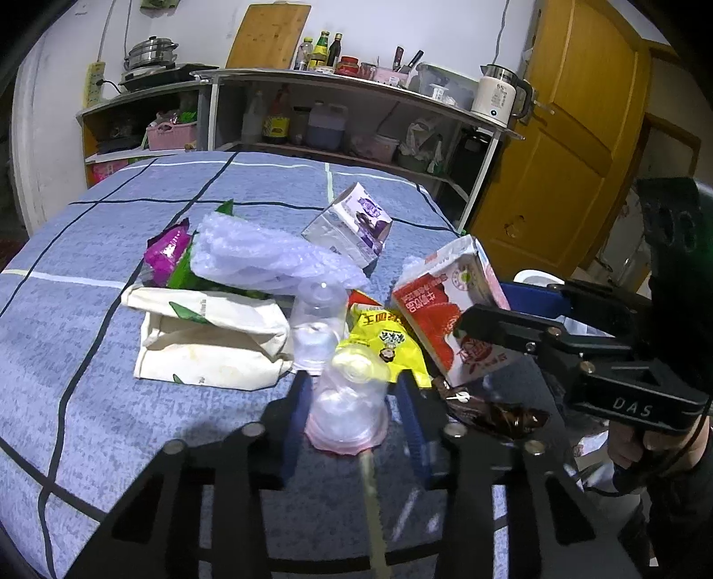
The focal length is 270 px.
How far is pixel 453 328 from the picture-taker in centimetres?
13.7

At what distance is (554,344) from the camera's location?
9.3cm

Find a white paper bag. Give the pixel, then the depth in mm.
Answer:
[210,343], 125 mm

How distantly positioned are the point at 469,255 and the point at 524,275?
24.4cm

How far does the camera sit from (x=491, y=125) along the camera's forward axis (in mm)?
714

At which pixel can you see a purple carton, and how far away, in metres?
(352,223), 0.183 metres

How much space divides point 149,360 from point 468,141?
4.581 feet

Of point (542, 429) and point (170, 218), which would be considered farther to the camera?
point (170, 218)

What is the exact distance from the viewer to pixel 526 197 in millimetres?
1006

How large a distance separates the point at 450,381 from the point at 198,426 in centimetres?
13.6

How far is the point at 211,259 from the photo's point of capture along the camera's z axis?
108 mm

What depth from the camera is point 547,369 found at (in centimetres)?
9.5

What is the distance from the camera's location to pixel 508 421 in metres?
0.126

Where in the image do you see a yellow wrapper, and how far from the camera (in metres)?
[383, 339], 0.145 metres

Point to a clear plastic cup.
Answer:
(348, 392)

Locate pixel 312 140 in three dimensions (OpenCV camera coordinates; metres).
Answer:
(-0.176, -0.718, 1.028)

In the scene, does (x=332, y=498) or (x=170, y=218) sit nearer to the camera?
(x=332, y=498)

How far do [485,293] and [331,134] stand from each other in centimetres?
115.1

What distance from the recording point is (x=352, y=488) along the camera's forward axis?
10.4 cm

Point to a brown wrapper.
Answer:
(499, 414)

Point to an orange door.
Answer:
(579,134)

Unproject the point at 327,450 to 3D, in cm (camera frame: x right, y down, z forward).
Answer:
(-1.2, 6.7, 11.5)

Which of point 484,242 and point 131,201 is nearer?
point 131,201
